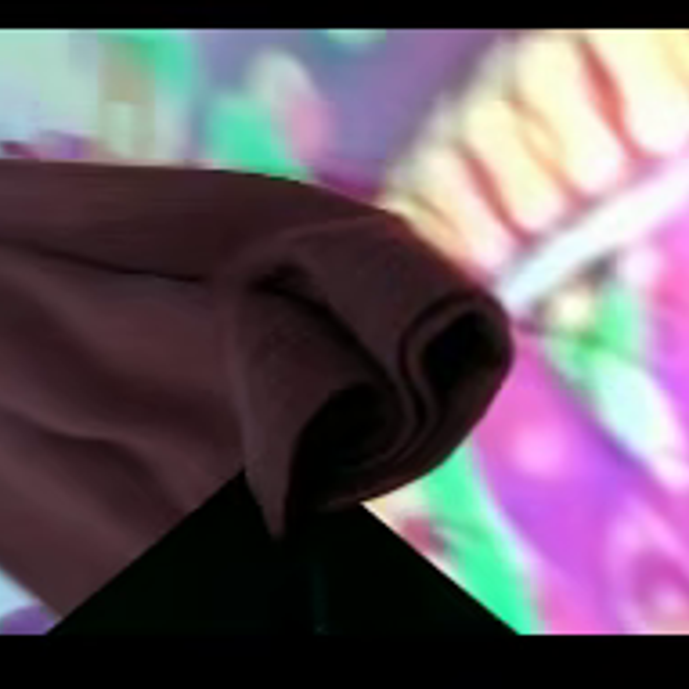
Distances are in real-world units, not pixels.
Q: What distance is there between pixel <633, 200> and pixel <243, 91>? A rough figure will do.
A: 11 centimetres
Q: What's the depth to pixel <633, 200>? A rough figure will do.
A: 15 centimetres
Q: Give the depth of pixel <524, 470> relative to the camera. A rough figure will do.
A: 17 centimetres
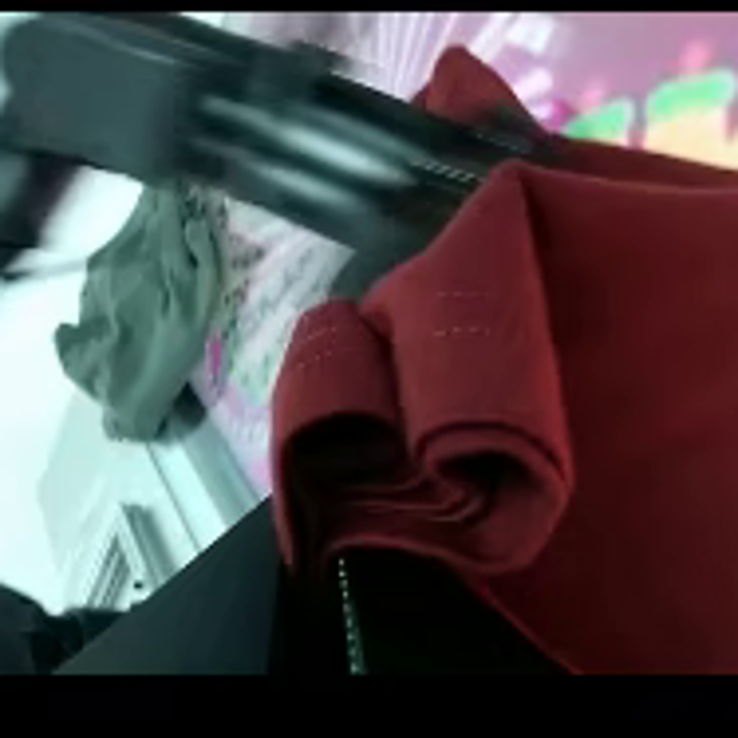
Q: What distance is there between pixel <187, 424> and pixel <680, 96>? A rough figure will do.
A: 56 centimetres
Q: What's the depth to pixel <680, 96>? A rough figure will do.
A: 48 centimetres
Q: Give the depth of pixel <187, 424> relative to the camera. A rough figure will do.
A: 88 centimetres
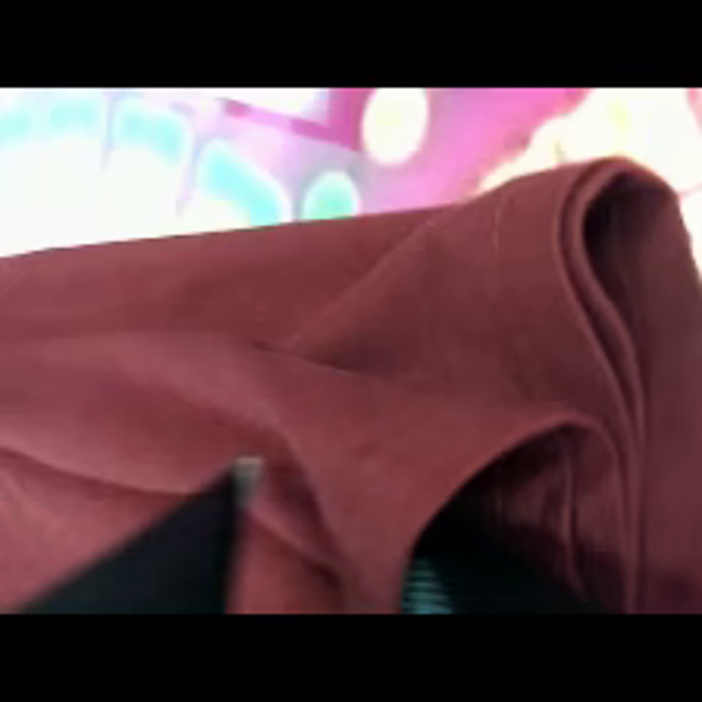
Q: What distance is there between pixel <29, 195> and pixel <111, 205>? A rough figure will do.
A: 8 centimetres
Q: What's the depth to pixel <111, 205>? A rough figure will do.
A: 31 centimetres
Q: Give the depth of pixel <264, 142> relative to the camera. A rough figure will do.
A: 25 centimetres
